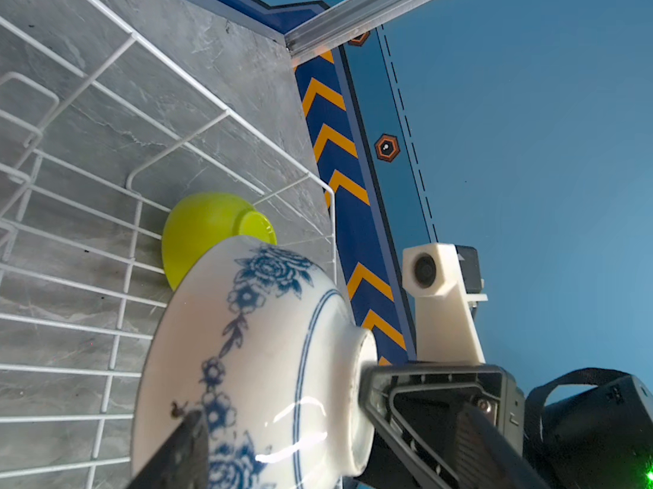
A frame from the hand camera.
(1) Considering only horizontal position, should the lime-green plastic-looking bowl at (210,217) be moved right or left to be centred in the frame?
Solution: Right
(2) Using the lime-green plastic-looking bowl at (210,217) as the baseline, is the patterned bowl at (261,351) farther from the camera or closer to it?
Solution: Closer
(3) In the picture, do the jaws of the gripper sit to the left or to the right of the patterned bowl at (261,351)?
Solution: Right
